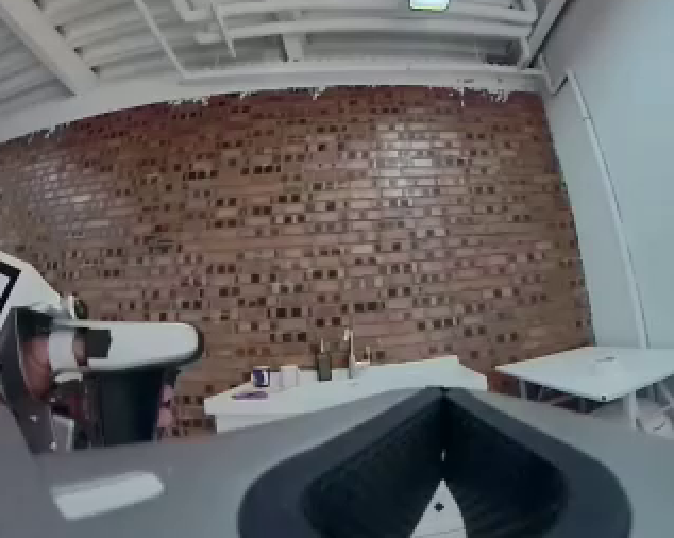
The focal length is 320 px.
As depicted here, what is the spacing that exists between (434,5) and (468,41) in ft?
2.87

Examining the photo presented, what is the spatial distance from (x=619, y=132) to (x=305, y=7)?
1.76 m

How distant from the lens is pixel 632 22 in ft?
2.52

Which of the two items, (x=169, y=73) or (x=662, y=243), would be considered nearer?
(x=662, y=243)

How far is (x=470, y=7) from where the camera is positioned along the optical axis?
52.17 inches

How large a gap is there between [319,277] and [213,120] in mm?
1216

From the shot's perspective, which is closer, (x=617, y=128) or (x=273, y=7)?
(x=617, y=128)

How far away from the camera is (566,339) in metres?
1.45

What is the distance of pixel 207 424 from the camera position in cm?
168.0

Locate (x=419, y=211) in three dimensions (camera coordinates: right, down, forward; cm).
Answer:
(43.5, -30.8, 167.6)

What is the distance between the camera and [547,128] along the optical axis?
1649mm

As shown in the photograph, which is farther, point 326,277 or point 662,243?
point 326,277

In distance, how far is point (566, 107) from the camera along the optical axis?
143.6 cm

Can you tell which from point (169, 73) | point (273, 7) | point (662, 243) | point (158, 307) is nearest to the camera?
point (662, 243)

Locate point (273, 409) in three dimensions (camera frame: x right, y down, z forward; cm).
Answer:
(-24.2, 49.5, 116.6)

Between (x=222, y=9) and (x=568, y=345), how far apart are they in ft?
8.67

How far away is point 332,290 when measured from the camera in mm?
1680

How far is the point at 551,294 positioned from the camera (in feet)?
4.91

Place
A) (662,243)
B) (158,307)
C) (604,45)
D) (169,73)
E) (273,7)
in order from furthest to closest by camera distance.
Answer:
(169,73) > (158,307) > (273,7) > (604,45) > (662,243)

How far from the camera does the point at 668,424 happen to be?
696 millimetres

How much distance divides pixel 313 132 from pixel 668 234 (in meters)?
1.90

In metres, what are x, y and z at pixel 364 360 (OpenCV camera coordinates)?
(0.123, 0.453, 1.602)

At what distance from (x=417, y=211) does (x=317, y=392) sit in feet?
3.34
